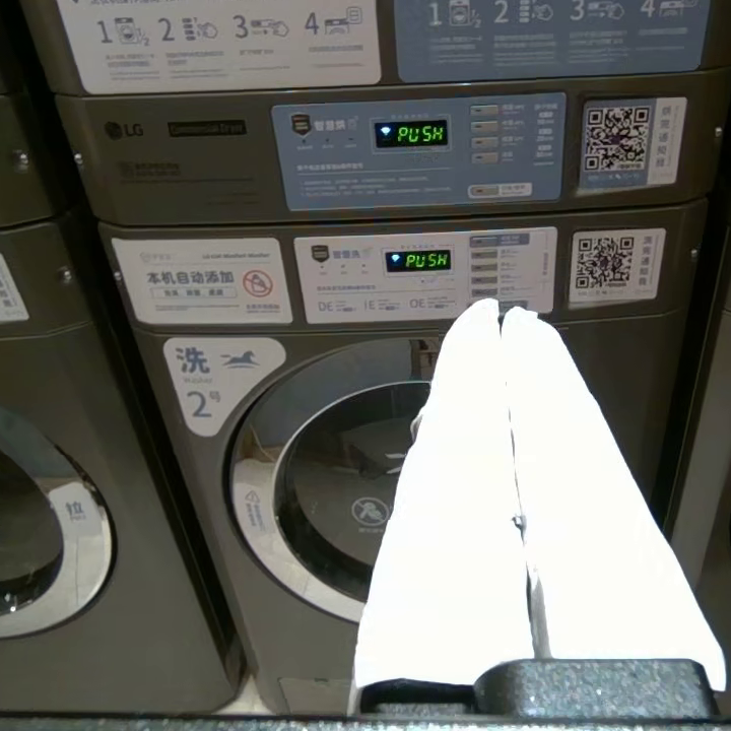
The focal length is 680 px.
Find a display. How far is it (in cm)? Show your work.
Position in the image: (395, 133)
Opposite edges: (375, 135), (447, 132)
Apparent span = √((447 - 375)² + (135 - 132)²) = 72 px
Physical span ≈ 7.0 cm
Depth = focal length · physical span / apparent span = 680 · 7.0 / 72 = 66.1 cm
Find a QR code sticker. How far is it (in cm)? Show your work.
Position in the image: (616, 130)
Opposite edges: (585, 138), (649, 138)
Apparent span = 649 - 585 = 64 px
Physical span ≈ 6.4 cm
Depth = focal length · physical span / apparent span = 680 · 6.4 / 64 = 68.0 cm
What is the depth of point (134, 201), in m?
0.698
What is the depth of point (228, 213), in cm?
70.1
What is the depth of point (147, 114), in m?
0.645
